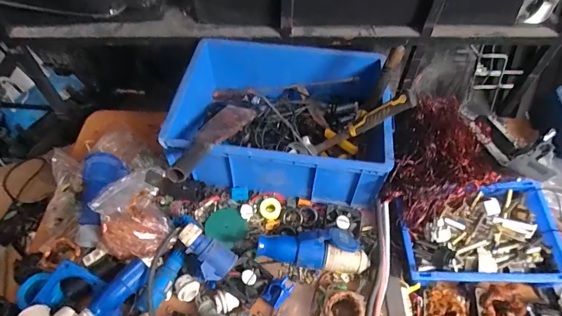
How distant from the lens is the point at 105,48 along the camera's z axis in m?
1.701

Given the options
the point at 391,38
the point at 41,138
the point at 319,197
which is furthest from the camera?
the point at 41,138

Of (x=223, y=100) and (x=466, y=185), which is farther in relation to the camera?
(x=223, y=100)

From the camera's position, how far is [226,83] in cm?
106.7

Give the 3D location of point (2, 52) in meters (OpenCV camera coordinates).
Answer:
(-1.024, -0.389, 1.343)

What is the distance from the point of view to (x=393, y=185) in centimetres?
75.2

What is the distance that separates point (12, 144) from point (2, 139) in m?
0.037

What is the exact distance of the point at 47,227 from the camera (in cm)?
83.4

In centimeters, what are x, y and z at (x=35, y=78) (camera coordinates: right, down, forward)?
(-75.5, -24.5, 112.4)

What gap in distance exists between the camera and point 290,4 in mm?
905

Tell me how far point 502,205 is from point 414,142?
0.796 feet

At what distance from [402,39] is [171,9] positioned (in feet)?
2.114

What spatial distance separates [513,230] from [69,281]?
89.2 cm

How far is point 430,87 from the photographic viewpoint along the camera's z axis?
1388 mm

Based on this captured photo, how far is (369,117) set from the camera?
79.1cm

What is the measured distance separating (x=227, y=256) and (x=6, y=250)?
80.1cm

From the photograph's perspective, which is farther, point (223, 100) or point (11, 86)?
point (11, 86)

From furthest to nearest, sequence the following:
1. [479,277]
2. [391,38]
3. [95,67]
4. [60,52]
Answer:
[95,67], [60,52], [391,38], [479,277]

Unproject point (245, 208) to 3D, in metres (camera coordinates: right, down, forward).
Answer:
(-0.080, 0.114, 0.833)

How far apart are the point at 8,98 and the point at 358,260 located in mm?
1364

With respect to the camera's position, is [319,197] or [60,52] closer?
[319,197]

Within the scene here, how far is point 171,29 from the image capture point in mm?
1007

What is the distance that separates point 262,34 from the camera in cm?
96.2
